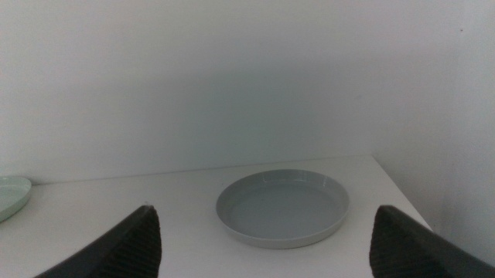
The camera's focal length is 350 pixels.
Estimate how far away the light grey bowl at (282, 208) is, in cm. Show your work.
True size: about 18.1 cm
Opposite edges: (216, 208), (347, 208)
Size in the image = 347 - 216 = 131 px
Depth = focal length * true size / size in the image = 350 * 18.1 / 131 = 48.4 cm
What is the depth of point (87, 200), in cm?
59.6
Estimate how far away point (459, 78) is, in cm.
59.2
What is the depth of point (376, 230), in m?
0.114
